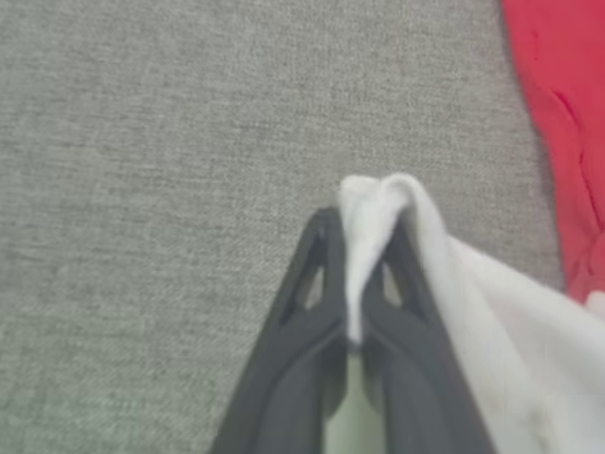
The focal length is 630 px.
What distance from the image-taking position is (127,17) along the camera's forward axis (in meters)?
0.177

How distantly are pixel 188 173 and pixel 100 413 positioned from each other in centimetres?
5.5

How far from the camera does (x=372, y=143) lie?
0.158 meters

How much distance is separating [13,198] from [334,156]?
0.238 ft

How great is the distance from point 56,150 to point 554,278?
0.392ft

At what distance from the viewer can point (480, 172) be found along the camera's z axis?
155 mm

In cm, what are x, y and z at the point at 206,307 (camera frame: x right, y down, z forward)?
(-2.0, 1.6, 13.3)

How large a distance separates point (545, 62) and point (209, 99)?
9.9cm

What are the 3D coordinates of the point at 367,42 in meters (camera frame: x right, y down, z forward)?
(0.019, -0.054, 0.178)

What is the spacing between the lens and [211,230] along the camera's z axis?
0.142 meters

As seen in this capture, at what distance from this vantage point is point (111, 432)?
0.397 ft

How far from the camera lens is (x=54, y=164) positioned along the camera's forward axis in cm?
14.9

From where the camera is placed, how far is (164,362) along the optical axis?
12.7cm

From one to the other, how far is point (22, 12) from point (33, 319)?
9.2cm

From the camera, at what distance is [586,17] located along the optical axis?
0.193 metres

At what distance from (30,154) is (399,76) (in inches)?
3.76

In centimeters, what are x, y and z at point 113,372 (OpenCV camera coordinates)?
(-3.6, 2.8, 12.6)

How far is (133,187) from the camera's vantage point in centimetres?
14.6
